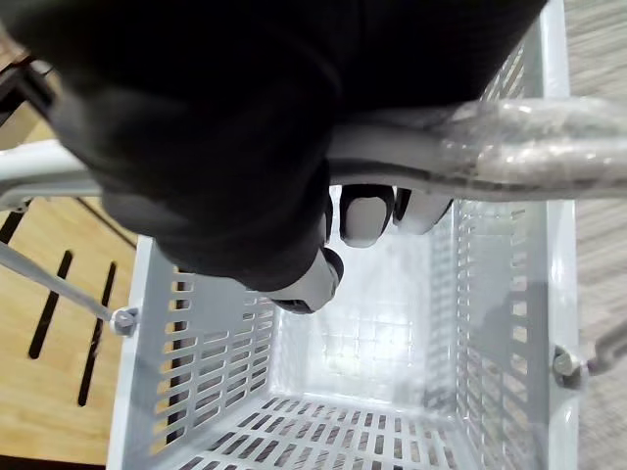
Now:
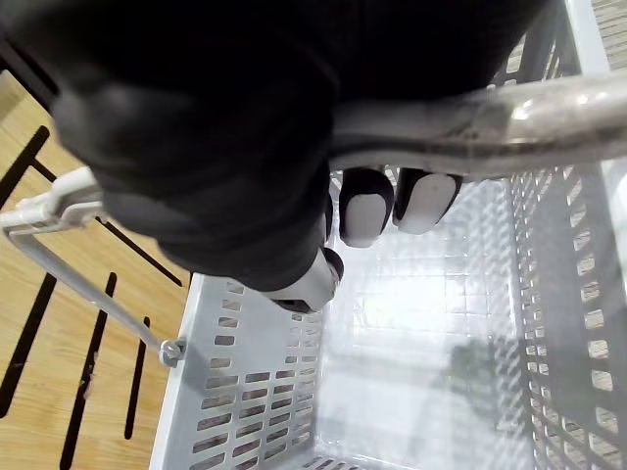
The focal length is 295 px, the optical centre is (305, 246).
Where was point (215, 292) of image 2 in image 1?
hidden
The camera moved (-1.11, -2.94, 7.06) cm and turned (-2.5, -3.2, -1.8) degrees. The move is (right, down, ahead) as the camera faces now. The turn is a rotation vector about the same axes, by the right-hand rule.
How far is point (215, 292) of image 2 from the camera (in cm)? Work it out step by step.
In image 1: hidden, so can't triangulate
Depth by eye: about 22.5 cm
